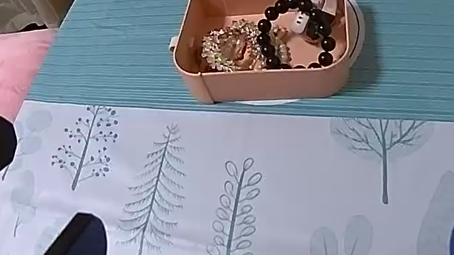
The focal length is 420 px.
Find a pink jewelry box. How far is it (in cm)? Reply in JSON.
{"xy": [210, 7], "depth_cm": 48.4}
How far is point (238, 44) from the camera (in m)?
0.443
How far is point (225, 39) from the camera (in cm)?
44.6
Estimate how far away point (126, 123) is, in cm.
42.9
